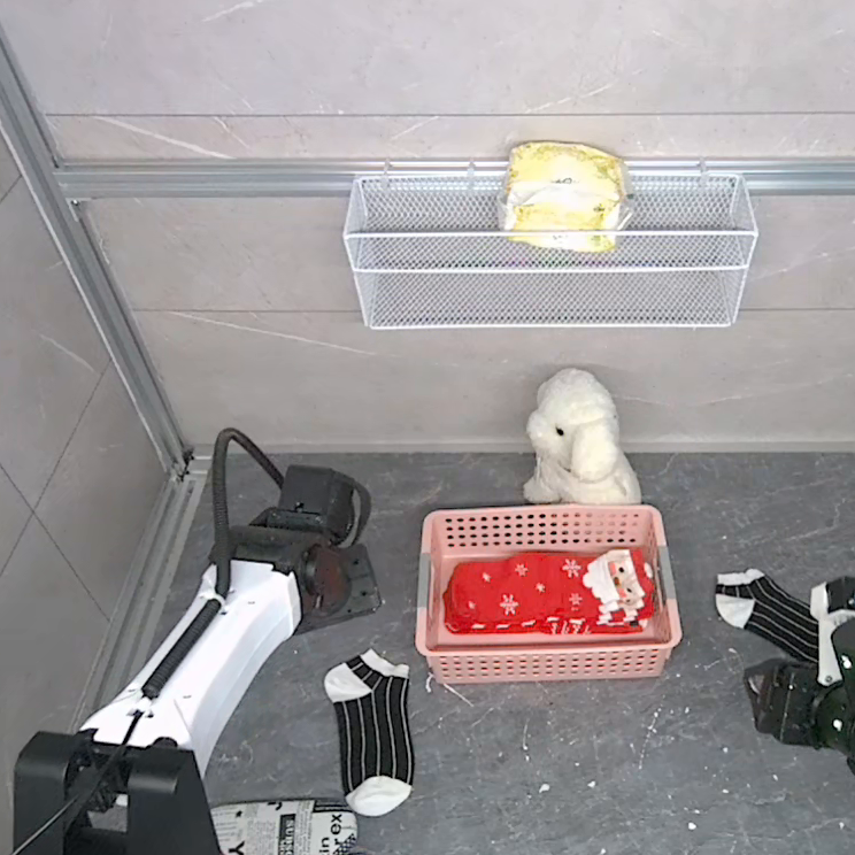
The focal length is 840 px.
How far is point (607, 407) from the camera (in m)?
0.999
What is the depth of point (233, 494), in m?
1.186
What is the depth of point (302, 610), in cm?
63.4
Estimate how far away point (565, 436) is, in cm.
99.9
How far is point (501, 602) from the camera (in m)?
1.010
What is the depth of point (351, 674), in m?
0.994
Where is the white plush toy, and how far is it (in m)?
(571, 430), 0.993 m
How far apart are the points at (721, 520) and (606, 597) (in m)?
0.249
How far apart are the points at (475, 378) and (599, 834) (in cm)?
62.7
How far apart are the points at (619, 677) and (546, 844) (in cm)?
20.2
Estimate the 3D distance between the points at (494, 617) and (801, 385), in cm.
55.6
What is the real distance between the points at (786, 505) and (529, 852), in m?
0.595
